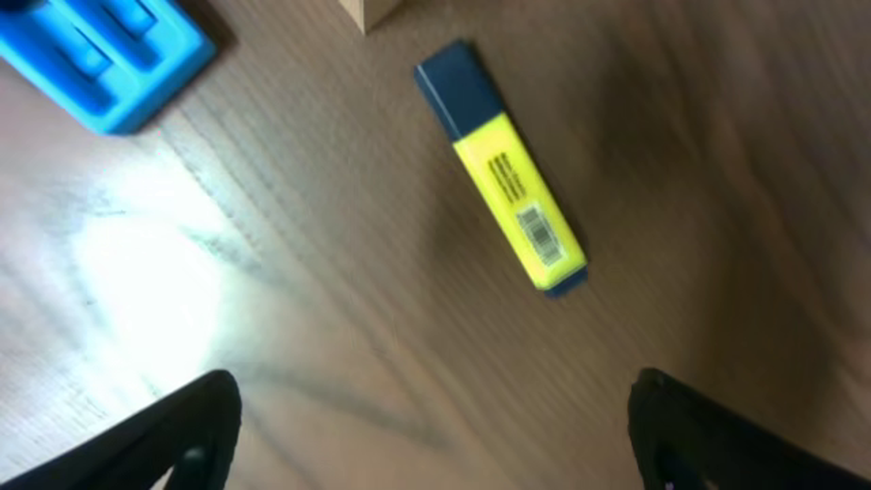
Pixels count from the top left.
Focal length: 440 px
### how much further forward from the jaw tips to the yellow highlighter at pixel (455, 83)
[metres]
Only counting the approach direction, the yellow highlighter at pixel (455, 83) is forward of the fingertip plane by 0.110 m.

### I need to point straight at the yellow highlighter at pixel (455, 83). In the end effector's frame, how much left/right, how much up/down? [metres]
In the gripper's frame, pointing the fingers straight at the yellow highlighter at pixel (455, 83) calls for a shift of 0.009 m to the right and 0.056 m up.

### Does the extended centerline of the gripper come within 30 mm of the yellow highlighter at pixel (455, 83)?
no

